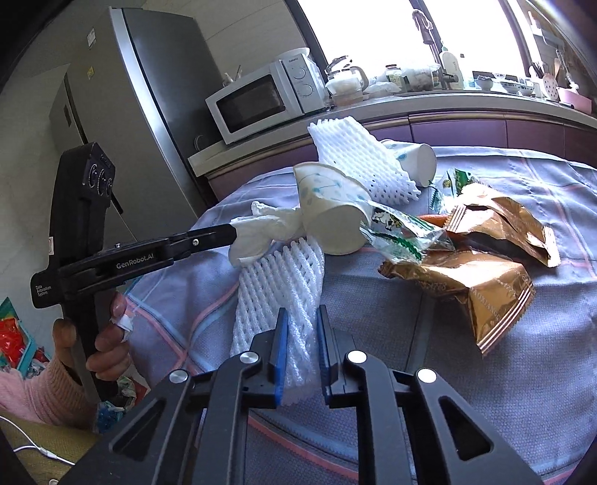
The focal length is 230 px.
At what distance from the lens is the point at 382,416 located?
4.8cm

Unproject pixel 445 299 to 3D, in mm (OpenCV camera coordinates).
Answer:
(96, 28, 129)

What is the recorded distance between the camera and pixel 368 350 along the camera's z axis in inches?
4.96

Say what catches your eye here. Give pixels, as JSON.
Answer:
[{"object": "green-printed clear wrapper", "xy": [403, 232]}, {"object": "white foam fruit net", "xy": [278, 294]}]

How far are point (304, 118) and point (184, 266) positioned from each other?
2.455 feet

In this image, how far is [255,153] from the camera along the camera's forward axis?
702 mm

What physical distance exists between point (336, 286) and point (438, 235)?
0.087 meters

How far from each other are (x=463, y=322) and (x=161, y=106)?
1.025m

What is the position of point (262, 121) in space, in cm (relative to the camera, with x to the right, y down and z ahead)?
(-15.5, -55.0, 79.8)

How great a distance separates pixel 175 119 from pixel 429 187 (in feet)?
3.046

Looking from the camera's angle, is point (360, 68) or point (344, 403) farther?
point (360, 68)

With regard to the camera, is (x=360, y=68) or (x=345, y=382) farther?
(x=360, y=68)

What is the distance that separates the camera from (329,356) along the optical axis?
0.079m

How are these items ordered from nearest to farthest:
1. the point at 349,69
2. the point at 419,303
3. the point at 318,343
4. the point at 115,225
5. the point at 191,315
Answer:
the point at 318,343 < the point at 419,303 < the point at 191,315 < the point at 349,69 < the point at 115,225

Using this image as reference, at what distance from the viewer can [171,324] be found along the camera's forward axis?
0.692 ft

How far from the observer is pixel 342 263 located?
196 mm

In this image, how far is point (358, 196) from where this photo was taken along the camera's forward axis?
0.164m

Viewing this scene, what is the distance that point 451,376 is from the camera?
91 millimetres
